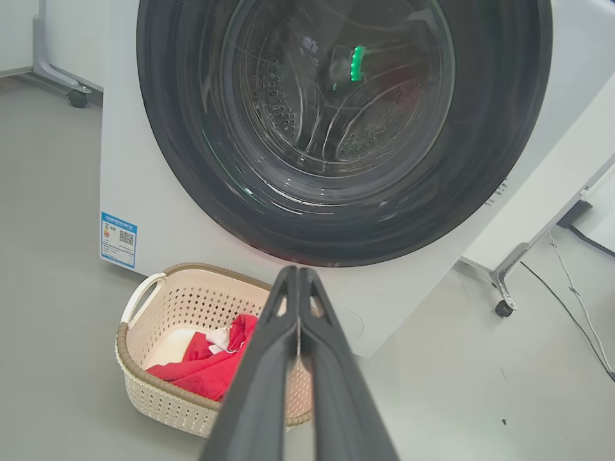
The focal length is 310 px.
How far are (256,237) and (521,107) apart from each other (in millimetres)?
372

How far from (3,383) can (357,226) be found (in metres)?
0.493

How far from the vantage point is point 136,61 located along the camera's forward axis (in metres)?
0.397

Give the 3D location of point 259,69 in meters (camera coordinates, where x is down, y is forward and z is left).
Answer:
(-0.215, 0.426, 0.064)

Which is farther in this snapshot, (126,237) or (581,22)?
(126,237)

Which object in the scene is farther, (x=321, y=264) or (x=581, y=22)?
(x=321, y=264)

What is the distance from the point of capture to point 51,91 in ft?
3.034

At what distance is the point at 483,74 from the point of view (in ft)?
1.119

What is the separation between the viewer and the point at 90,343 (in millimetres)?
443

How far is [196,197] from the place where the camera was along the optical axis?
47.0 centimetres

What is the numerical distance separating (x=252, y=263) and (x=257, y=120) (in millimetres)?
238

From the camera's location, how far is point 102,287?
0.519 meters

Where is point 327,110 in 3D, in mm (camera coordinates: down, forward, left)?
(-168, 447, -30)

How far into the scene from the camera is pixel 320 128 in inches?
18.12

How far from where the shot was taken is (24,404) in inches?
13.80

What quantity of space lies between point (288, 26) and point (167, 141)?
0.216m

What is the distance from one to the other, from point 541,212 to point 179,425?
1.174 m

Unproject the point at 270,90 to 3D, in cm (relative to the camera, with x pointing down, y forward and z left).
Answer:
(-19.4, 44.3, 5.1)

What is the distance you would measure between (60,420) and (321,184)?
46.1 centimetres

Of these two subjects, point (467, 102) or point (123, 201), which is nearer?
point (467, 102)

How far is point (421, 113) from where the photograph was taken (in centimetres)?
40.4
